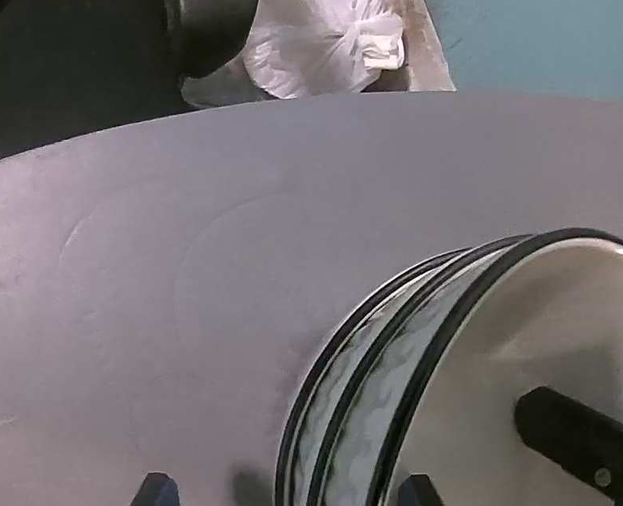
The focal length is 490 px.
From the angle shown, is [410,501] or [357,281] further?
[357,281]

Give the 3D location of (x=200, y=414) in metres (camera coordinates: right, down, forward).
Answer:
(-0.035, 0.050, 0.146)

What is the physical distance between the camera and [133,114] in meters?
0.366

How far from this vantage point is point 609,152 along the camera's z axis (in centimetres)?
20.2

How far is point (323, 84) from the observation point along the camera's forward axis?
21.86 inches

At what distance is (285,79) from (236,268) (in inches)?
18.13

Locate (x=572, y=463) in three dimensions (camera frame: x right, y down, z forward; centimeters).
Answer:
(6.7, 4.9, 10.2)

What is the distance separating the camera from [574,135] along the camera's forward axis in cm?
19.6

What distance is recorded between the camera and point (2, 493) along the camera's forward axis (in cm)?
12.5

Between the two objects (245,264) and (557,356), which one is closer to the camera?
(557,356)

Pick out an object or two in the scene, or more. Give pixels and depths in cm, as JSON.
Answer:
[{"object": "table", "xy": [66, 330], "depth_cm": 13.9}]

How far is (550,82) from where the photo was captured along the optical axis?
370mm

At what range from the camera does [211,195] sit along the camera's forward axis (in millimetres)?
155

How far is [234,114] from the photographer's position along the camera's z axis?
160mm

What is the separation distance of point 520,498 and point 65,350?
0.149m

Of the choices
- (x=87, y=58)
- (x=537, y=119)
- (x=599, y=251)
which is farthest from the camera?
(x=87, y=58)

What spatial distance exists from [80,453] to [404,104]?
0.166 metres

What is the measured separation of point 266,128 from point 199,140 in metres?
0.023
